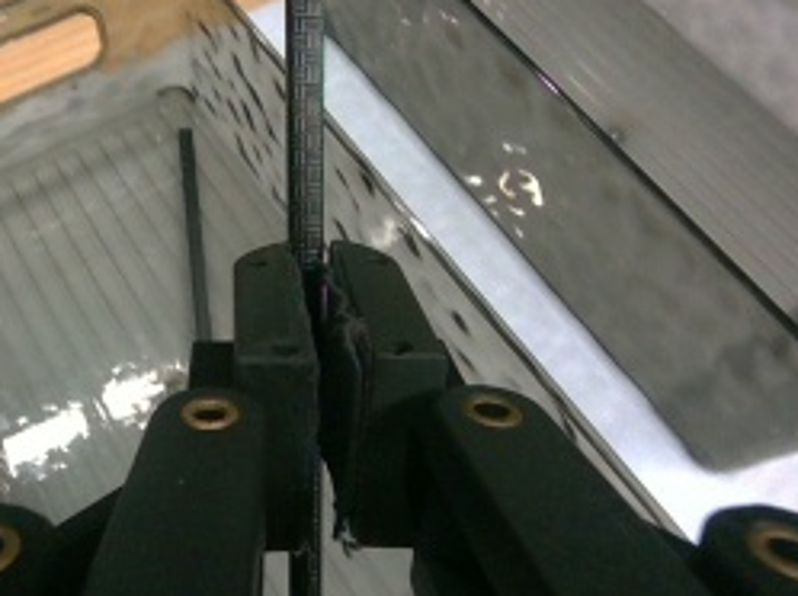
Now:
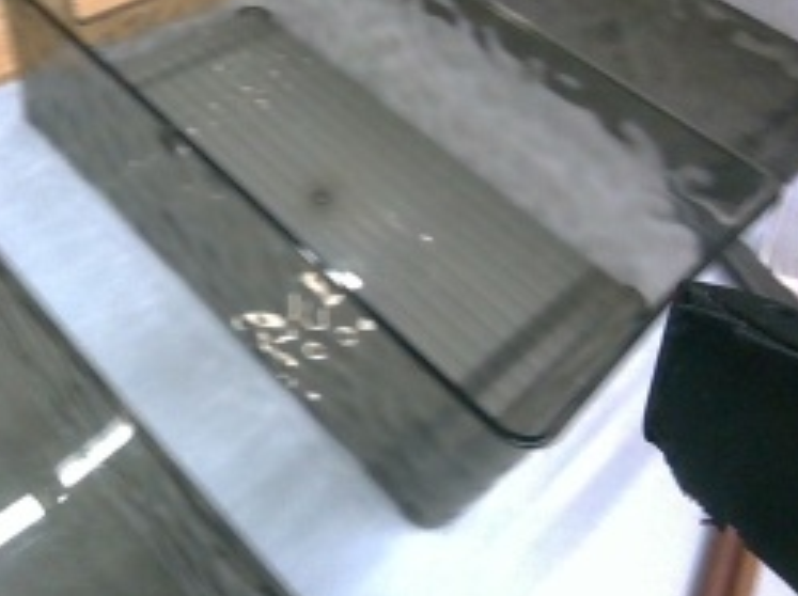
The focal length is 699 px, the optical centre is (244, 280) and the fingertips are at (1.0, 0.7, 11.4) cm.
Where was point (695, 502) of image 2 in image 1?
out of view
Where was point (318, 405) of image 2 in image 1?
[613, 341]
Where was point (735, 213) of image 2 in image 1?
out of view
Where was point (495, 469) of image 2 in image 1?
out of view
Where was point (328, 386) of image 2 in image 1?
[635, 325]
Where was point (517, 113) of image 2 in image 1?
out of view
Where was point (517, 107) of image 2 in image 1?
out of view
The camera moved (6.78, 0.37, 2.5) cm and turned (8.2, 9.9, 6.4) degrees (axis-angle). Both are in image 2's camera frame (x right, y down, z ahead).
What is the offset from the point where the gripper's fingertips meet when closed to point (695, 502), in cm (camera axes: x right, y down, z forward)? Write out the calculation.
In image 1: out of view, so can't triangulate
Estimated depth ~ 24.5 cm
Right of the camera ~ 16.0 cm
Down from the camera ~ 7.9 cm
From the fingertips = (right, down, depth) - fingertips = (16.0, 7.9, 24.5) - (1.0, 0.7, 11.4) = (15.0, 7.2, 13.1) cm
Is that point where the fingertips would close? no
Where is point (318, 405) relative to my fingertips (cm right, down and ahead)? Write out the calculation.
In image 1: (613, 341)
Lens distortion: small
Corrected for the turn = (613, 341) rotated by (-8.2, -9.9, -6.4) degrees = (485, 402)
Shift in x = 485 - 318 = 167 px
Pixels from centre = 485 - 244 = 241 px
Depth = (focal length * move right - pixels from centre * move ahead) / shift = (699 * 6.78 - 241 * 2.5) / 167 = (4739.22 - 602.5) / 167 = 4136.72 / 167 = 24.8 cm
Right of the camera = (x - centre x) * depth / focal length = (318 - 244) * 24.8 / 699 = 2.6 cm
Down from the camera = (y - centre y) * depth / focal length = (405 - 280) * 24.8 / 699 = 4.4 cm
From the fingertips = (right, down, depth) - fingertips = (2.6, 4.4, 24.8) - (1.0, 0.7, 11.4) = (1.6, 3.7, 13.4) cm
Is that point where the fingertips would close? no
